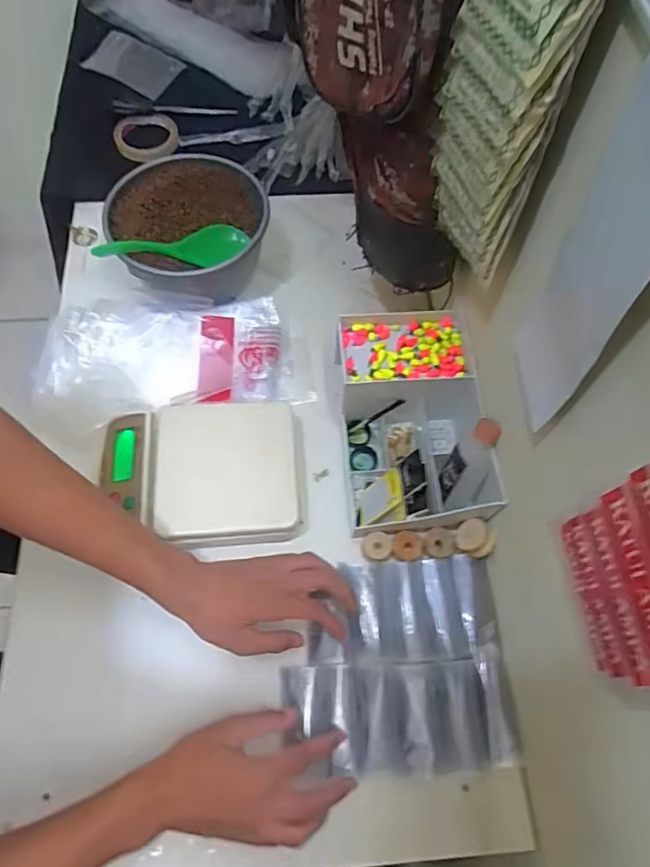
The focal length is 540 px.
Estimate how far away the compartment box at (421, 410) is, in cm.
60.6
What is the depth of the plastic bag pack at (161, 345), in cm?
66.0
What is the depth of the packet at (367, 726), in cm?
52.1
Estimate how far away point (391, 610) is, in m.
0.55
